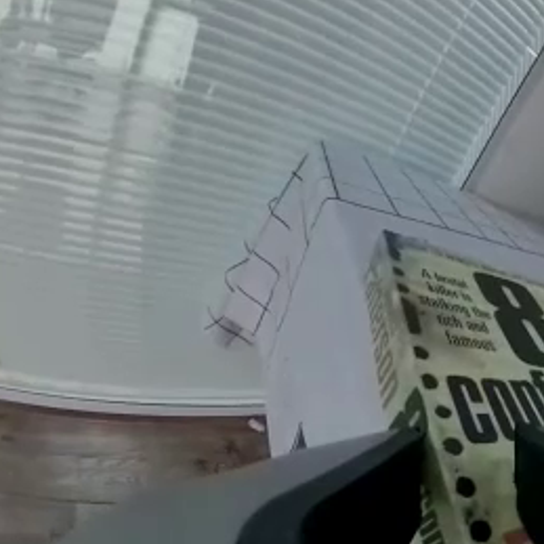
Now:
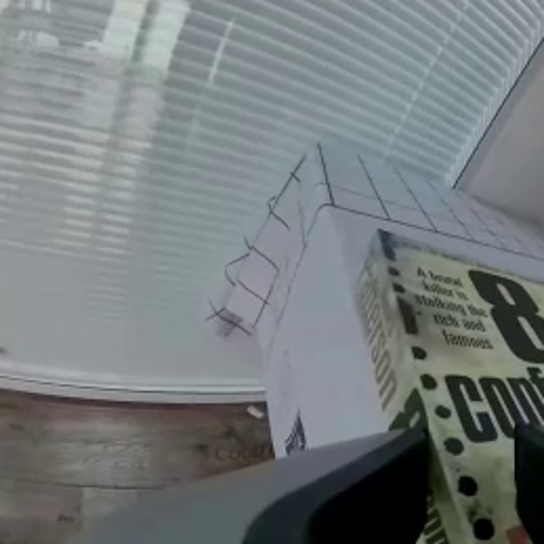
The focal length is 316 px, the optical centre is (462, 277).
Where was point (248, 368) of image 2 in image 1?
[248, 379]
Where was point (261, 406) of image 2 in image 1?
[261, 419]
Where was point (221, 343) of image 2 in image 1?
[220, 353]
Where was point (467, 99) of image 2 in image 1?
[472, 102]
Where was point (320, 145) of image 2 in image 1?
[323, 143]
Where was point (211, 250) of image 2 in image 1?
[210, 256]
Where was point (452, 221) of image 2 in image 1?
[462, 221]
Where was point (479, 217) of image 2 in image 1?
[488, 218]
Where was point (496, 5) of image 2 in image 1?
[500, 4]
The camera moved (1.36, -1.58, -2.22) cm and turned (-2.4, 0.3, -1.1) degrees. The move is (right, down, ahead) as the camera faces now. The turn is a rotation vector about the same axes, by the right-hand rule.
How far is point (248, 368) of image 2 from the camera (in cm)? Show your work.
Match in image 1: (248, 379)
Lens distortion: too large to triangulate
Depth: about 66.2 cm
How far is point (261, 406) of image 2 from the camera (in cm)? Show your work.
Match in image 1: (261, 419)
Lens distortion: too large to triangulate
Depth: about 74.7 cm
